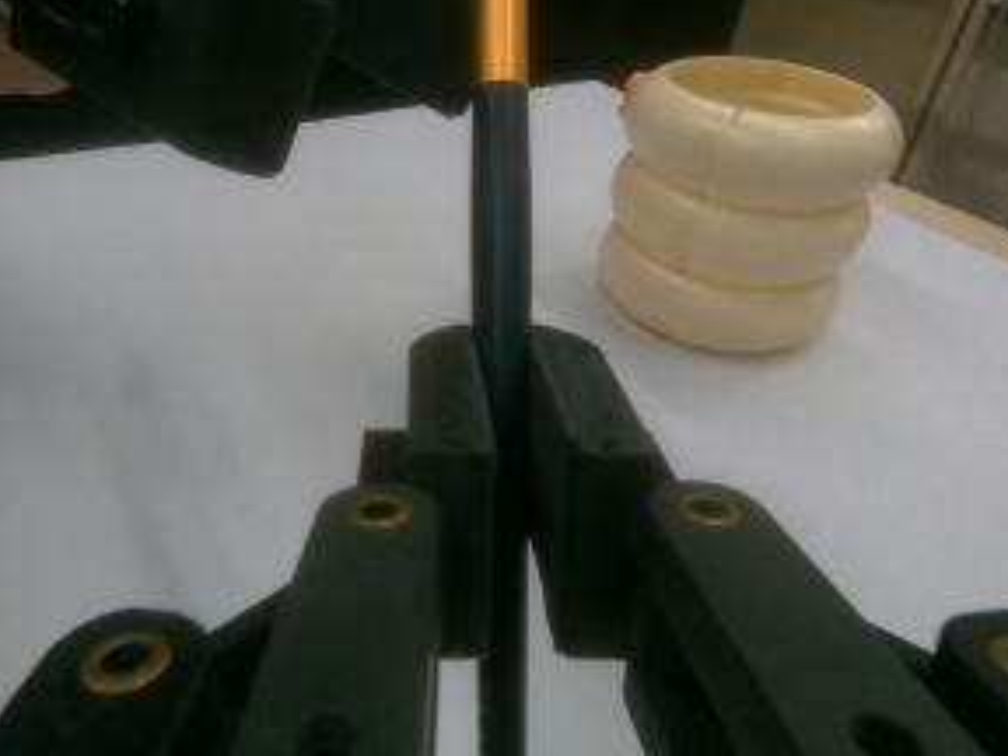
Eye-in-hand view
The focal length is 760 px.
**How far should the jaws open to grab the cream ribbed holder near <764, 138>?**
Roughly 9.4 cm

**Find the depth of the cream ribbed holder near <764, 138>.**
Roughly 26.1 cm

